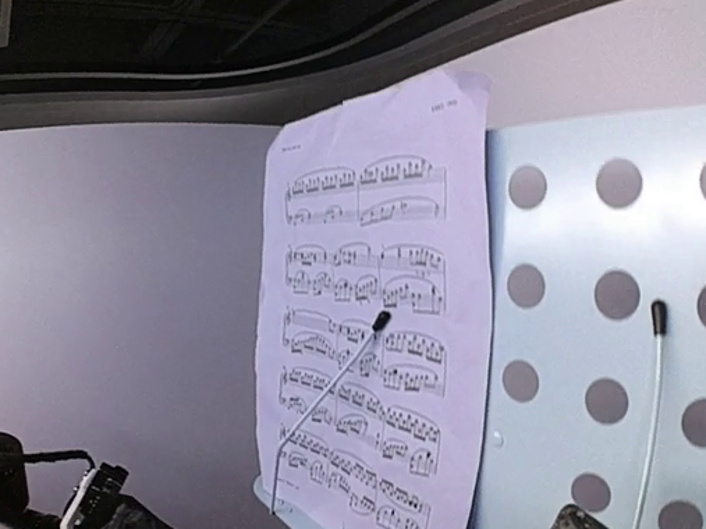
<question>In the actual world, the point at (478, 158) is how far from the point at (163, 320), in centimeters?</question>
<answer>72.5 centimeters.</answer>
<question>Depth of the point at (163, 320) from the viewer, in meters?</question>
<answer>0.802 meters.</answer>
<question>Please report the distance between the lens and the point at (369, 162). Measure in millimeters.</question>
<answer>278 millimeters.</answer>
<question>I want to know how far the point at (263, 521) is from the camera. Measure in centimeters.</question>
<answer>89.8 centimeters.</answer>
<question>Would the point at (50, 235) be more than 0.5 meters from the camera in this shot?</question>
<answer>Yes.</answer>
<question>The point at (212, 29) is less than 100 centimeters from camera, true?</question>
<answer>No.</answer>
